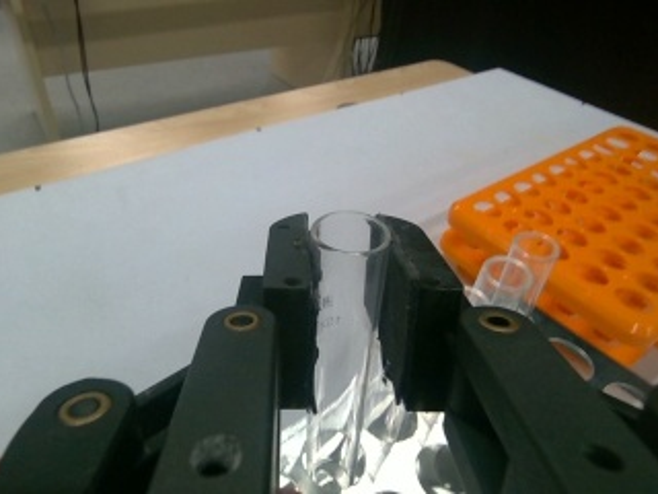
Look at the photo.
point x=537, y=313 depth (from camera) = 18.6cm.
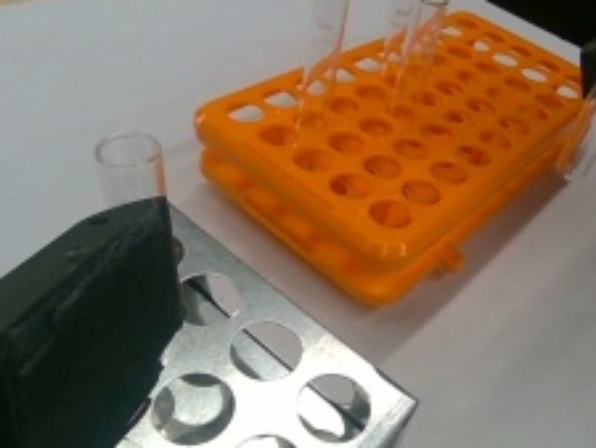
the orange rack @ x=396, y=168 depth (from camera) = 26.3cm.
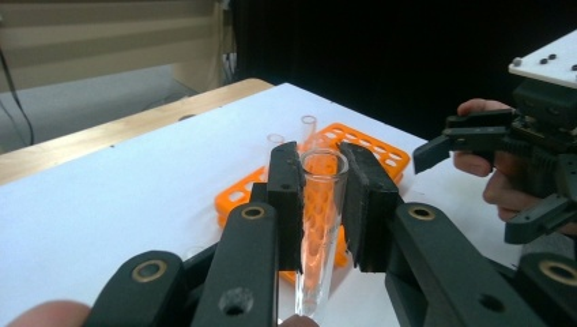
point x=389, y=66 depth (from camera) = 112.4cm.
